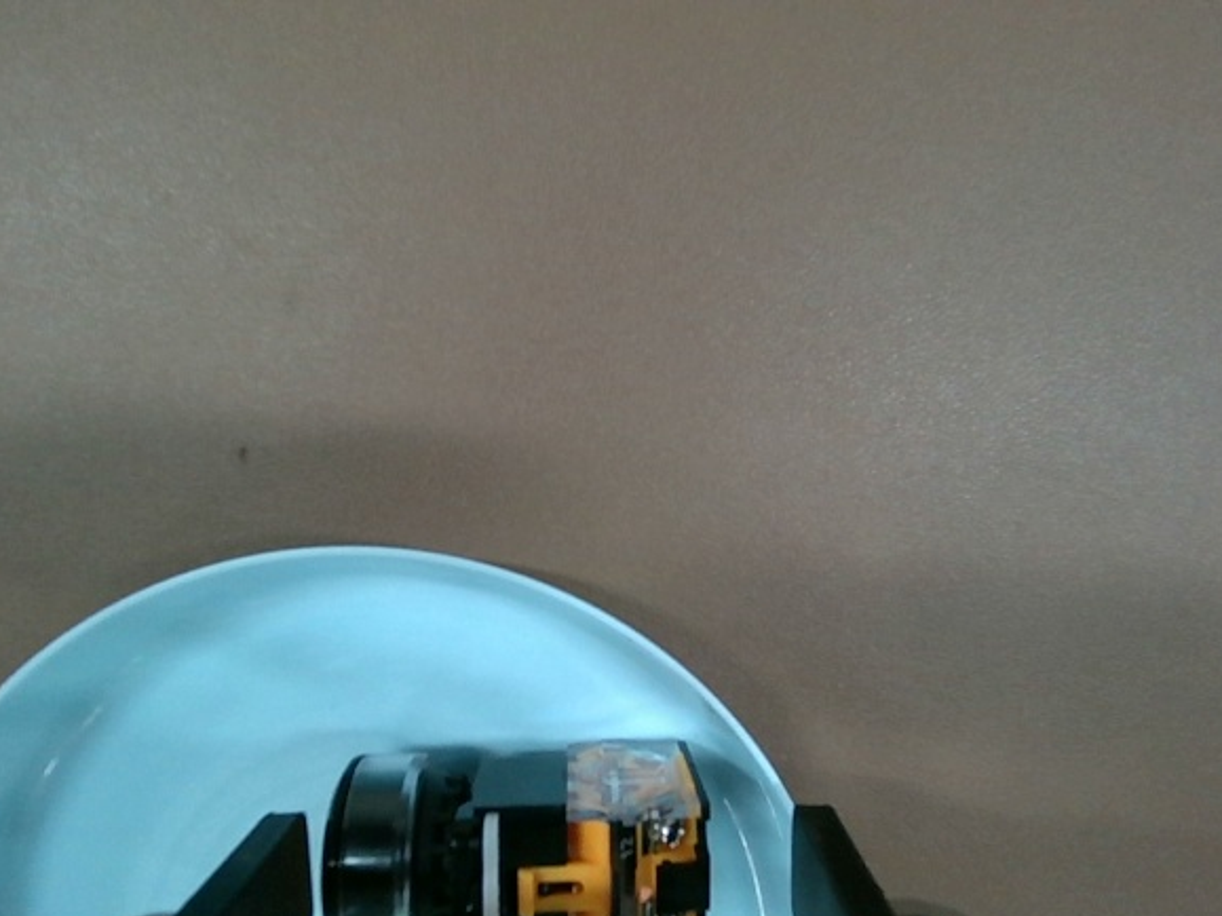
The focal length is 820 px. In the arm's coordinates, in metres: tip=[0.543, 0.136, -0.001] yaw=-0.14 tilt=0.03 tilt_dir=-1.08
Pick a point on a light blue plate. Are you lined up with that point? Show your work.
Light blue plate: pixel (182, 699)
Spot straight below the gripper: (556, 824)
Offset right in the picture ≈ -0.074 m
Offset up in the picture ≈ 0.027 m
Picture right, in the arm's axes = (cos(yaw), sin(yaw)) = (cos(-0.14), sin(-0.14)) = (0.990, -0.140)
Picture up, in the arm's axes = (-sin(yaw), cos(yaw)) = (0.140, 0.990)
Move = offset right × picture right + offset up × picture up = -0.074 × (0.990, -0.140) + 0.027 × (0.140, 0.990) = (-0.069, 0.037) m
Target = tip + move = (0.543, 0.136) + (-0.069, 0.037) = (0.474, 0.173) m
Length of the move = √((-0.069)² + 0.037²) = 0.078 m
Lined up (within 0.02 m)? 0.078 ≥ 0.02, so no
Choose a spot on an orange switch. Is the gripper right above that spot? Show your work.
Orange switch: pixel (528, 855)
Spot straight below the gripper: (556, 824)
Offset right in the picture ≈ -0.003 m
Offset up in the picture ≈ 0.009 m, after correcting for the viewing angle (in raw pixels, the point is below the landing spot)
Picture right, in the arm's axes = (cos(yaw), sin(yaw)) = (cos(-0.14), sin(-0.14)) = (0.990, -0.140)
Picture up, in the arm's axes = (-sin(yaw), cos(yaw)) = (0.140, 0.990)
Move = offset right × picture right + offset up × picture up = -0.003 × (0.990, -0.140) + 0.009 × (0.140, 0.990) = (-0.002, 0.009) m
Target = tip + move = (0.543, 0.136) + (-0.002, 0.009) = (0.541, 0.145) m
Length of the move = √((-0.002)² + 0.009²) = 0.009 m
Lined up (within 0.02 m)? 0.009 < 0.02, so yes
